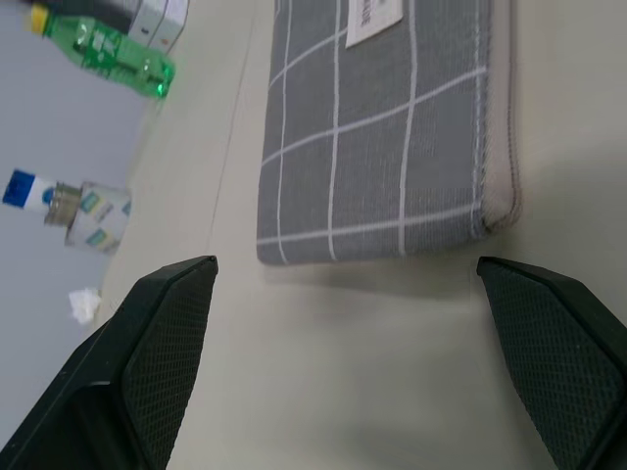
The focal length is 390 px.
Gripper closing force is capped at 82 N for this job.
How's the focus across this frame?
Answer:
Soft, with the background blurry
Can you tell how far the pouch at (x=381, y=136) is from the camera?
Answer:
123 millimeters
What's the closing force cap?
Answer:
The closing force is capped at 82 N.
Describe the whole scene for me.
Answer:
Two dark, textured gripper fingers come in from the lower corners over a pale tabletop. A grey fabric item with white grid lines and a pale label lies ahead of them. Off to the left, out of focus, are a green bottle with a yellow cap, a blue-and-white topped container and a small white scrap.
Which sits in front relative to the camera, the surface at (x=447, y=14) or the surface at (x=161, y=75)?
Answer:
the surface at (x=447, y=14)
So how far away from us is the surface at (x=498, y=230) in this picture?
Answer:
97 millimeters
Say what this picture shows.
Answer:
A wrist or gripper camera view of a grey checked fabric item on a pale surface, with two dark gripper fingers in the foreground and some blurry items off to the left.
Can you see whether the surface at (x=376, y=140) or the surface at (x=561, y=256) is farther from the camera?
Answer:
the surface at (x=376, y=140)
